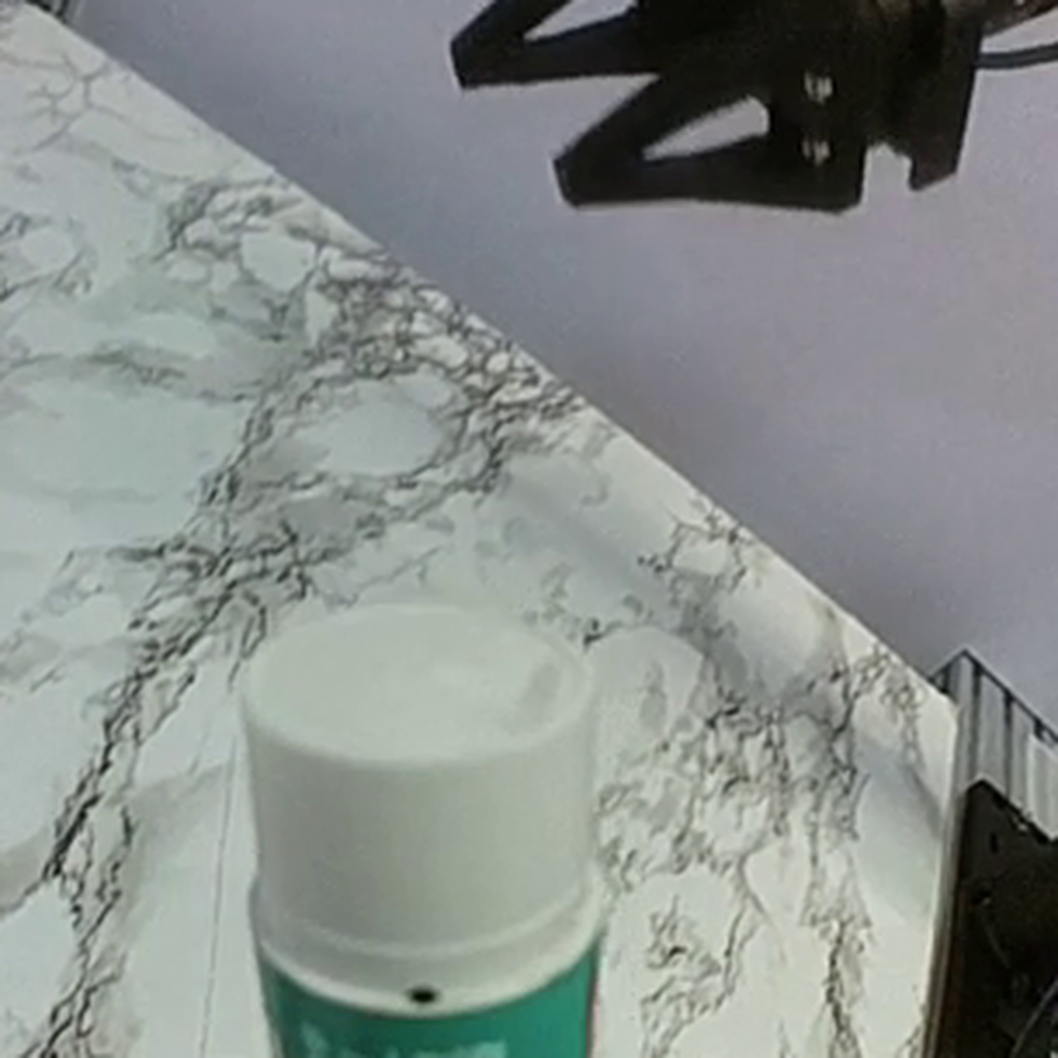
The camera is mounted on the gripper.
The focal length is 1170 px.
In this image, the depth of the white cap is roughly 5 centimetres.
